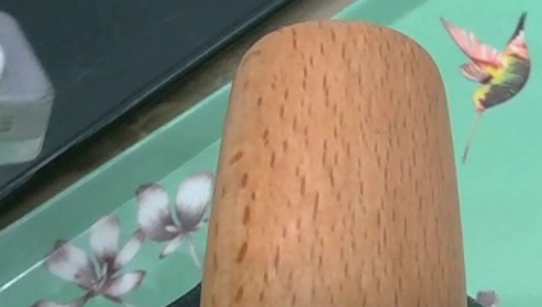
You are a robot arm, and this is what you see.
(1) Say the depth of the point at [220, 12].
Solution: ~0.332 m
(2) Say the depth of the point at [383, 127].
Solution: ~0.085 m
(3) Say the depth of the point at [354, 54].
Solution: ~0.092 m
(4) Say the depth of the point at [464, 81].
Solution: ~0.290 m
(5) Say the depth of the point at [245, 225].
Solution: ~0.080 m
